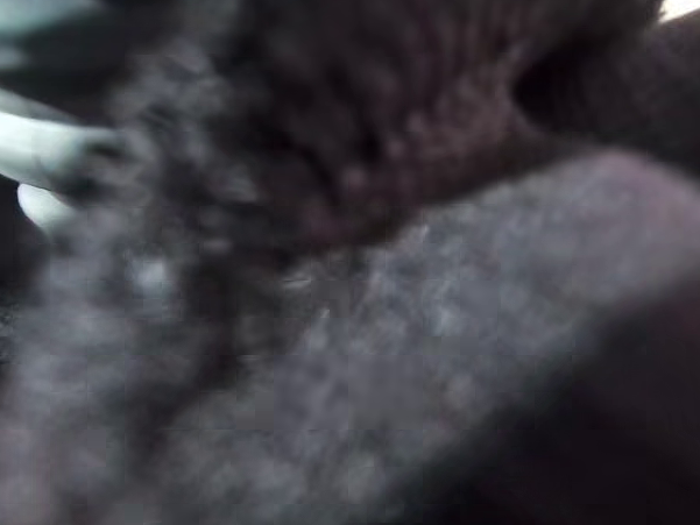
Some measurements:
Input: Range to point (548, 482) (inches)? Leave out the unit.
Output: 2.8
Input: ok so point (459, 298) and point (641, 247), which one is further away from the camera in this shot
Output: point (641, 247)
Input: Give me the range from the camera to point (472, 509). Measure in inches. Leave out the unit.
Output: 2.8
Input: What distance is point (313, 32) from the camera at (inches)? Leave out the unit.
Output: 2.9
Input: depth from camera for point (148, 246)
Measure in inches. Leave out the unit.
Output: 2.4
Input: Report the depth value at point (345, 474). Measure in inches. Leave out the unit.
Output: 3.1
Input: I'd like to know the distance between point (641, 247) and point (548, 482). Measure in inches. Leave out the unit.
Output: 2.0
